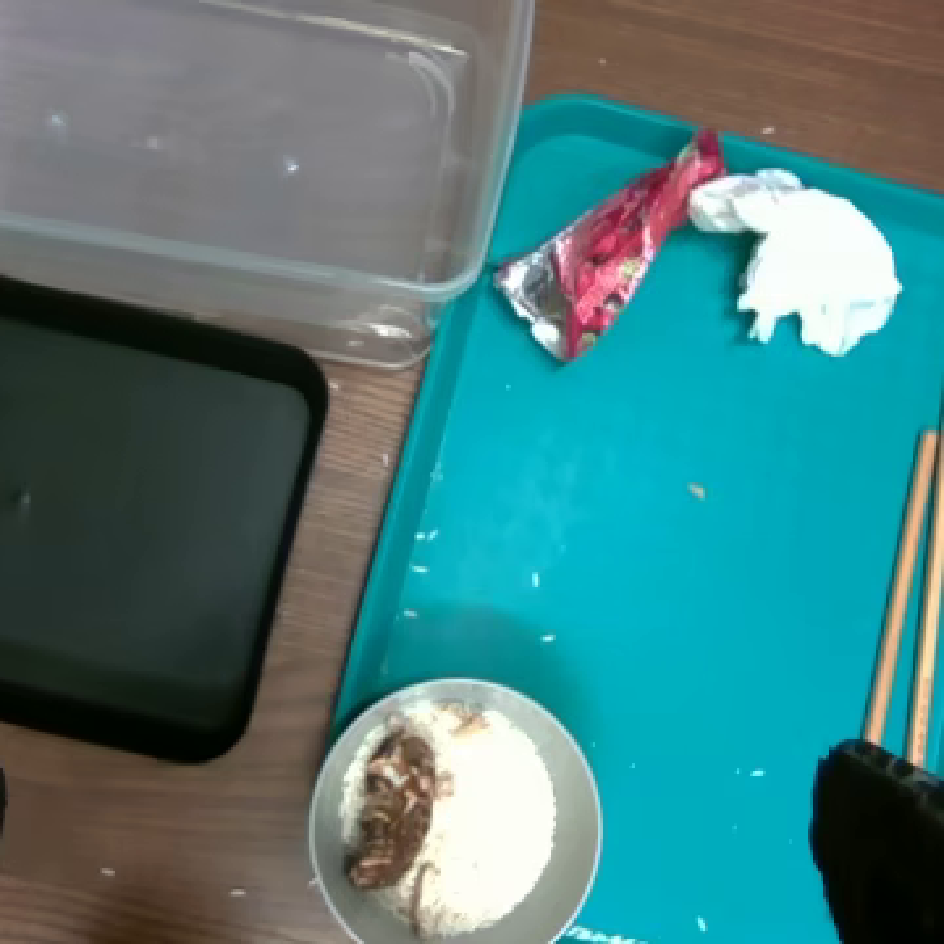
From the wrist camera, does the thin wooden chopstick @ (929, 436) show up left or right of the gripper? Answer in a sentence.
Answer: The thin wooden chopstick @ (929, 436) lies to the gripper's right.
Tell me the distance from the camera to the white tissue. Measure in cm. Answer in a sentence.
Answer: Relative to the camera, the white tissue sits at a depth of 40.2 cm.
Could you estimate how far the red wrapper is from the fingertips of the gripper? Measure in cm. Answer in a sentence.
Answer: The Euclidean distance from the gripper fingertips to the red wrapper is 33.9 cm.
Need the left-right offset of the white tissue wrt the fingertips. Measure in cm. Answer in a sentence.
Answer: In the left-right direction, the white tissue is displaced from the claw by 19.3 cm to the right.
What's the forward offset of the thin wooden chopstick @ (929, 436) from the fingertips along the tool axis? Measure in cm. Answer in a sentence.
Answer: The forward distance from the fingertips along the tool axis to the thin wooden chopstick @ (929, 436) is 32.4 cm.
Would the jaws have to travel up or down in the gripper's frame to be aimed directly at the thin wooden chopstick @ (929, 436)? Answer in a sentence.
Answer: For pointing at the thin wooden chopstick @ (929, 436), the required vertical shift in the gripper frame is down.
